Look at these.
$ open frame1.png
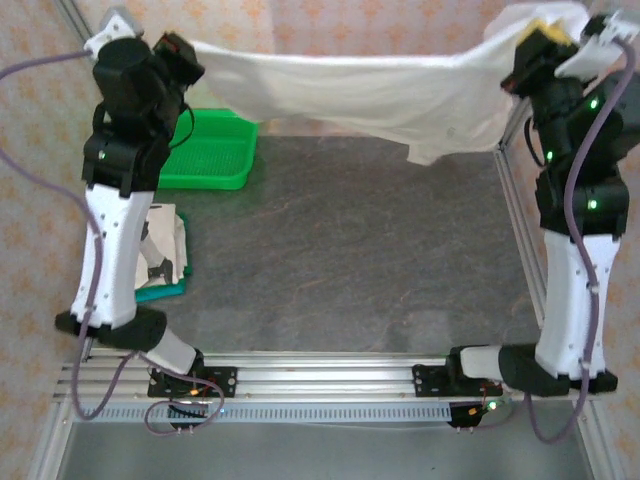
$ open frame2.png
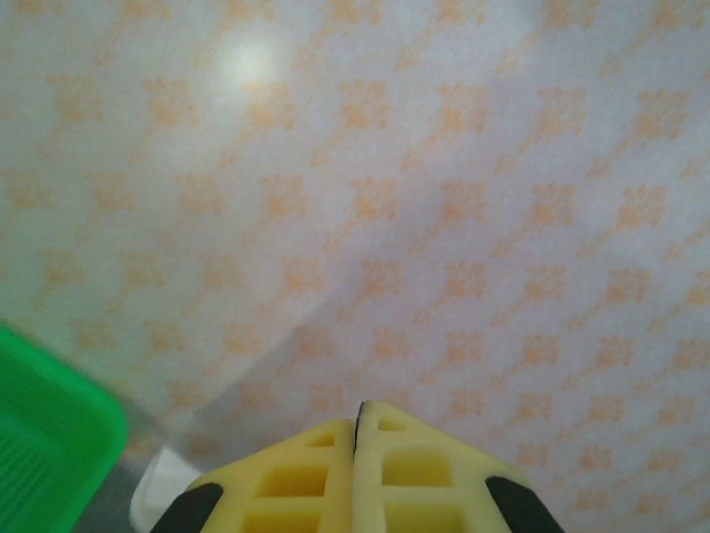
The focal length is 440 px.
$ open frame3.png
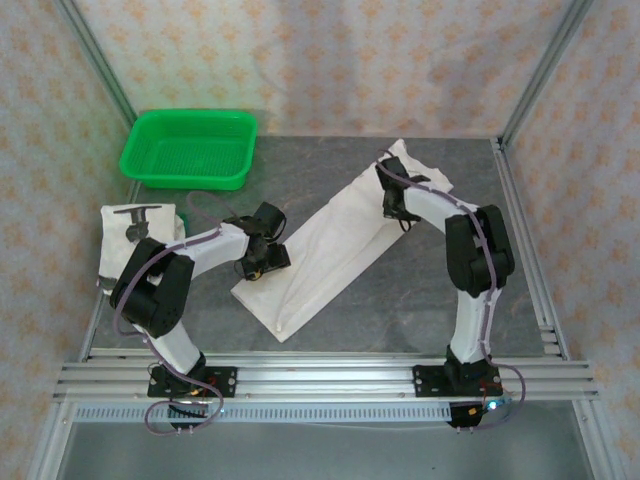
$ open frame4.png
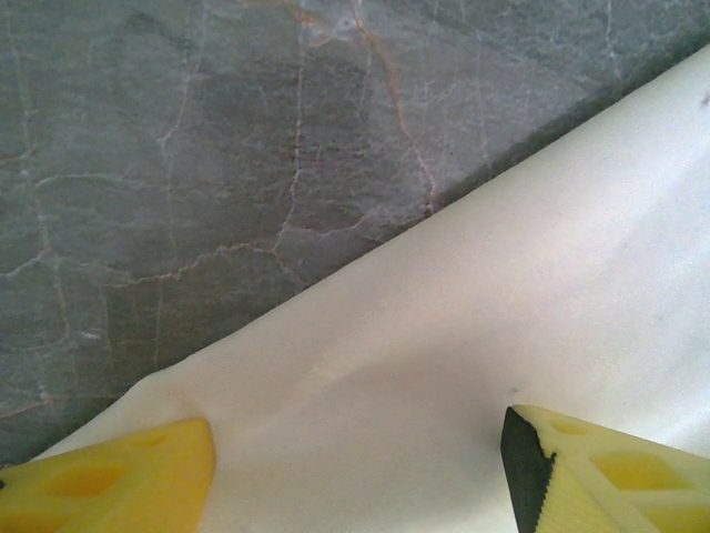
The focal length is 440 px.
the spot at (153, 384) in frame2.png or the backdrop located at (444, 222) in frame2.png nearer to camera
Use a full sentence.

Between the spot at (153, 384) in frame2.png and the backdrop located at (444, 222) in frame2.png, the one more in the foreground is the backdrop located at (444, 222) in frame2.png.

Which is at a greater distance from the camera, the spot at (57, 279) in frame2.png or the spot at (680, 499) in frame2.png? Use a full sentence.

Looking at the spot at (57, 279) in frame2.png and the spot at (680, 499) in frame2.png, the one further back is the spot at (680, 499) in frame2.png.

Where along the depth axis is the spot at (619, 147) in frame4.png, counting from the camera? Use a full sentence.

Seen from the camera, the spot at (619, 147) in frame4.png lies at a depth of 84 millimeters.

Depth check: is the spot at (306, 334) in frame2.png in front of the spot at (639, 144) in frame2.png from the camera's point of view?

no

